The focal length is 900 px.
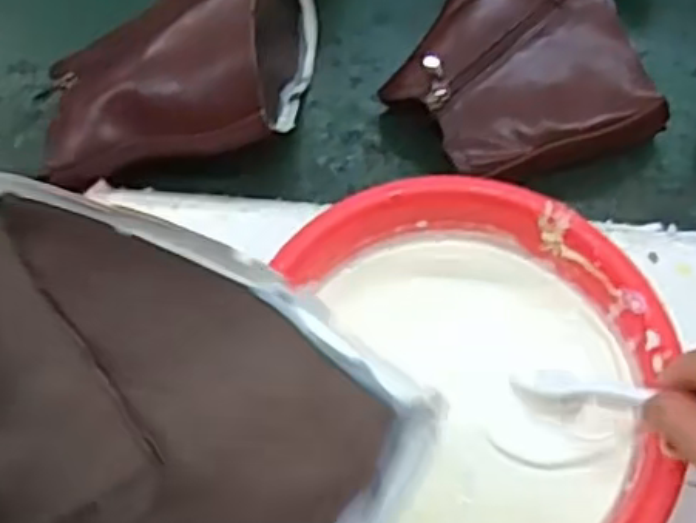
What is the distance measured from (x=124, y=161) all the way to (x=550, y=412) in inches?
10.92

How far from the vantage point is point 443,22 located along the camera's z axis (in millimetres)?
570

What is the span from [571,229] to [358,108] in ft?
0.672

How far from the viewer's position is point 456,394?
1.396 feet

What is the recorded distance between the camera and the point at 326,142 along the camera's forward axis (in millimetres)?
572

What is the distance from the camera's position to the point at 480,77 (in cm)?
54.2

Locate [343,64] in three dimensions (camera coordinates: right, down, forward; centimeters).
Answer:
(-0.3, -13.4, 60.2)

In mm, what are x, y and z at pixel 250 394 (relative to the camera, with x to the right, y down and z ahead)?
(-31, 41, 289)

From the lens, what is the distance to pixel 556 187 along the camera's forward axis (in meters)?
0.556

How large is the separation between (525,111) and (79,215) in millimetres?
333

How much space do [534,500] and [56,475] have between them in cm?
23.1

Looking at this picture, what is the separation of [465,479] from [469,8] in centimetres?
30.3

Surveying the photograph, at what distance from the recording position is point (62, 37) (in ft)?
2.050

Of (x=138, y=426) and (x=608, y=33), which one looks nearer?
(x=138, y=426)

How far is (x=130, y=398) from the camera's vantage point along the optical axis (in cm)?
26.6

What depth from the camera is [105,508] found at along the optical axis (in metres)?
0.246

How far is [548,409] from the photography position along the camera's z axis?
421mm

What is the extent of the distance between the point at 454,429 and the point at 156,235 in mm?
190

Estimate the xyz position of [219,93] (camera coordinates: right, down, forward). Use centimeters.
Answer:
(-7.2, -9.5, 50.4)
